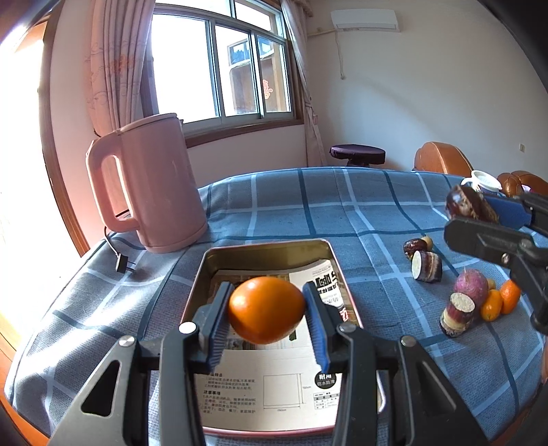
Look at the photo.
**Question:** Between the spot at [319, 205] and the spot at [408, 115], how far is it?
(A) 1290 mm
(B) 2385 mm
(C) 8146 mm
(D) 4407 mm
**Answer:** B

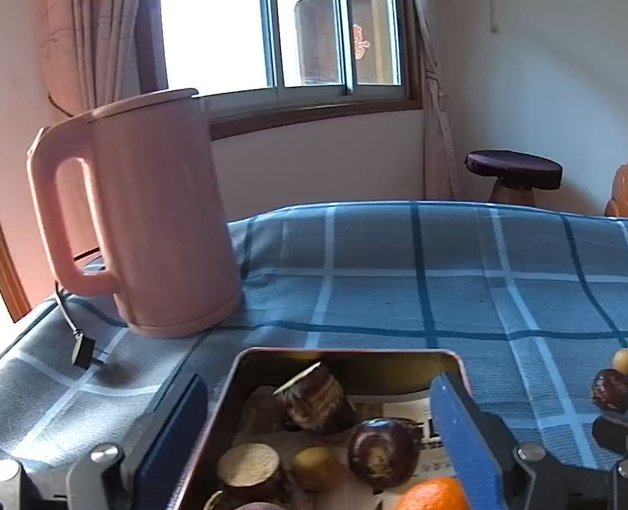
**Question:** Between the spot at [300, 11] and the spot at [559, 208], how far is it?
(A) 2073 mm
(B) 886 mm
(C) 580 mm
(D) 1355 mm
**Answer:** A

